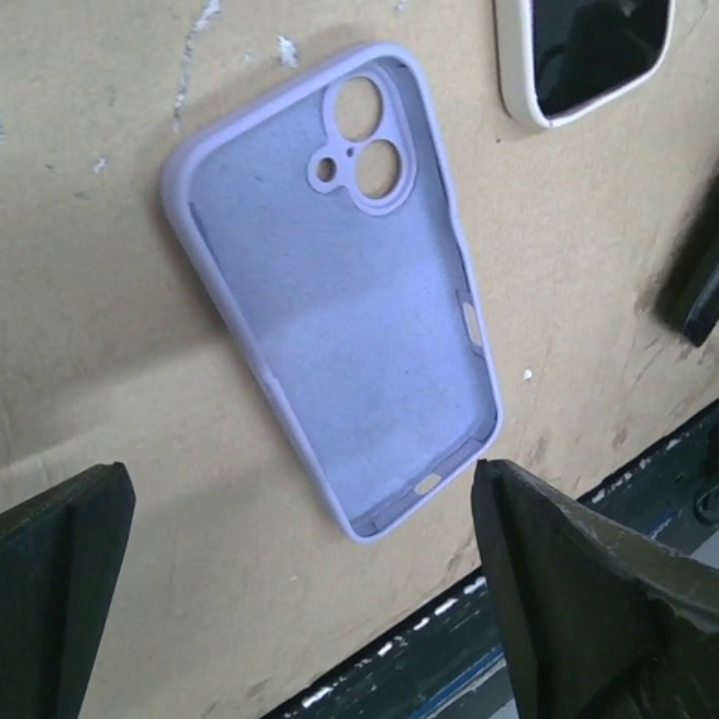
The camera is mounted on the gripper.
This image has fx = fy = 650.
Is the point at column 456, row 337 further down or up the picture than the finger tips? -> The point at column 456, row 337 is further up in the picture.
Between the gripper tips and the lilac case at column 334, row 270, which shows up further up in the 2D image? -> In the 2D image, the lilac case at column 334, row 270 appears further up.
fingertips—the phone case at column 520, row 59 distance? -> About 13.4 centimetres from the phone case at column 520, row 59.
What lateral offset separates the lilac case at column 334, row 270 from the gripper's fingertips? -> Approximately 0.7 centimetres to the right.
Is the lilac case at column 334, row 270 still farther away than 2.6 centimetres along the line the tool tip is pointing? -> Yes.
